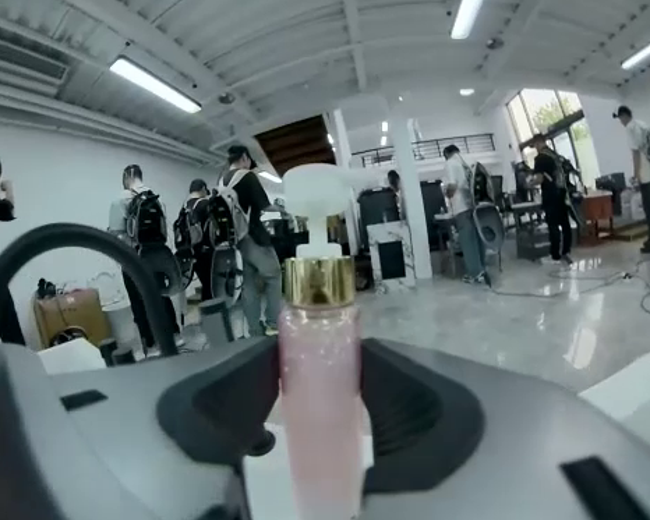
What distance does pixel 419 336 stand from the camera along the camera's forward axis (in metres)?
1.46

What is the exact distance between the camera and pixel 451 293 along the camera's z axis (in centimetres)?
205.6

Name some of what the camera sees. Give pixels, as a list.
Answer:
- bottle [321, 392]

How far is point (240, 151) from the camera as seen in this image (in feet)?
5.12

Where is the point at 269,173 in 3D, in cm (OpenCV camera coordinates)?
(-143.7, -222.0, 504.5)

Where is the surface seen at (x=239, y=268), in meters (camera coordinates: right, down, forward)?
(-0.627, 0.070, 1.484)

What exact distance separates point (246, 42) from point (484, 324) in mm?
3369

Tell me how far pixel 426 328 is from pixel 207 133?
419.4 centimetres

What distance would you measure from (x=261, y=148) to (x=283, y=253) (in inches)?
84.56

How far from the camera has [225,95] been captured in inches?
72.10

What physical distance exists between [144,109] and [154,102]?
22.1cm

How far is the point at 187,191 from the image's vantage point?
3239mm

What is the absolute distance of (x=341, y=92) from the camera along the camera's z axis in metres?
2.44

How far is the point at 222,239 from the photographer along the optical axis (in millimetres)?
1509

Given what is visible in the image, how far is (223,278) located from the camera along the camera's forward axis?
1.55 meters

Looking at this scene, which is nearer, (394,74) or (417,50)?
(417,50)

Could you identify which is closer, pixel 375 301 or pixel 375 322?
pixel 375 322

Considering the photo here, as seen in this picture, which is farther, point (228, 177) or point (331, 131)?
point (331, 131)
